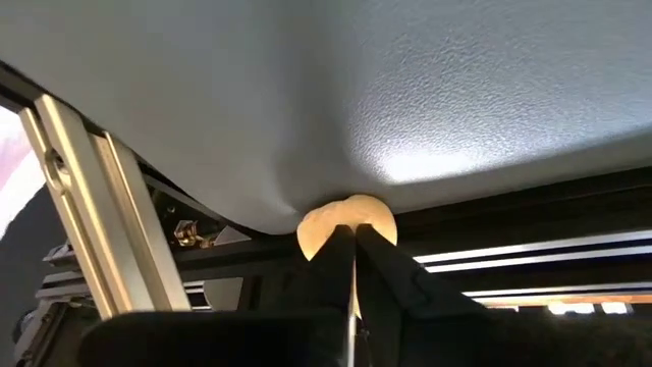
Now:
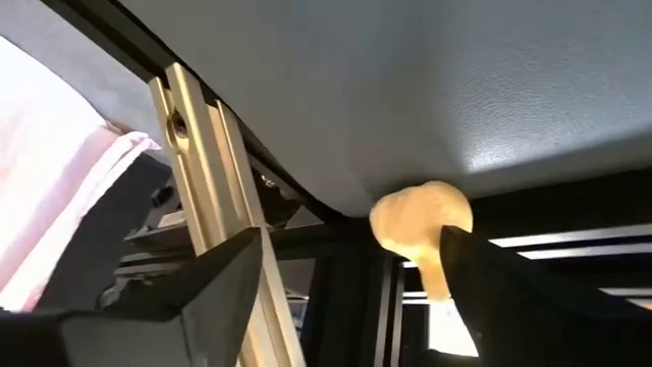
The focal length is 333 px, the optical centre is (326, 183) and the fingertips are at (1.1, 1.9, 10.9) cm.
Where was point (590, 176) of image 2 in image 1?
[515, 189]
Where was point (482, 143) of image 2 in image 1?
[402, 158]
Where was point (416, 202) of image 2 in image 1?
[340, 215]
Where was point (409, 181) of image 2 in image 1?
[331, 196]
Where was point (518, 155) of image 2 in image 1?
[440, 169]
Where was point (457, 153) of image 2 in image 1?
[377, 168]
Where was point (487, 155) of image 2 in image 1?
[407, 170]
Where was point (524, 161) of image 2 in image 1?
[446, 175]
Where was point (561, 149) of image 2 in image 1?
[483, 164]
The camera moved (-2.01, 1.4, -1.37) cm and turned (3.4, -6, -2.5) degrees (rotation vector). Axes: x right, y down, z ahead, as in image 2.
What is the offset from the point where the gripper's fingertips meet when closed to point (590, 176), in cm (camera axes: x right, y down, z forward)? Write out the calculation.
Match in image 1: (515, 189)
Lens distortion: small
With the camera's turn undone = (515, 189) rotated by (-3.4, 6, 2.5) degrees = (564, 220)
Disparity in y = 220 - 176 = 44 px
Pixels from centre = 220 - 183 = 37 px
Depth = (focal length · move down - pixels from centre · move ahead) / disparity = (333 · 1.4 - 37 · (-1.37)) / 44 = (466.2 - (-50.69)) / 44 = 516.89 / 44 = 11.7 cm
Right of the camera ≈ 9.4 cm
Down from the camera ≈ -0.2 cm
From the fingertips = (right, down, depth) - fingertips = (9.4, -0.2, 11.7) - (1.1, 1.9, 10.9) = (8.3, -2.1, 0.8) cm
Between the fingers? no
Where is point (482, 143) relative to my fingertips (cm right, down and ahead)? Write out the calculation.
Match in image 1: (402, 158)
Lens distortion: small
With the camera's turn undone = (402, 158) rotated by (-3.4, 6, 2.5) degrees = (440, 182)
Disparity in x = 440 - 482 = -42 px
Pixels from centre = 440 - 326 = 114 px
Depth = (focal length · move right - pixels from centre · move ahead) / disparity = (333 · (-2.01) - 114 · (-1.37)) / (-42) = (-669.33 - (-156.18)) / (-42) = -513.15 / (-42) = 12.2 cm
Right of the camera = (x - centre x) · depth / focal length = (482 - 326) · 12.2 / 333 = 5.7 cm
Down from the camera = (y - centre y) · depth / focal length = (143 - 183) · 12.2 / 333 = -1.5 cm
From the fingertips = (right, down, depth) - fingertips = (5.7, -1.5, 12.2) - (1.1, 1.9, 10.9) = (4.6, -3.4, 1.3) cm
Between the fingers? no
